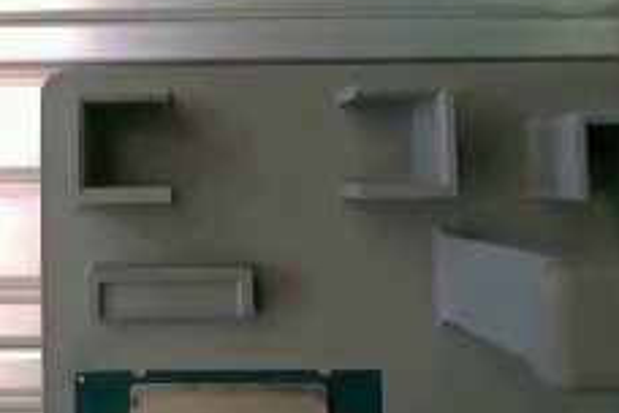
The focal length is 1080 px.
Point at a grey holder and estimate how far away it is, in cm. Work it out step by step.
Position in the image: (590, 324)
Opposite edges: (540, 379), (558, 258)
Apparent size = sqrt((558 - 540)**2 + (379 - 258)**2) = 122 px
Physical size ~ 2.9 cm
Depth = focal length * physical size / apparent size = 1080 * 2.9 / 122 = 25.7 cm
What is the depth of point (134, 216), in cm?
39.0
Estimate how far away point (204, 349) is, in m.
0.39
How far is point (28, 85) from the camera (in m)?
0.40
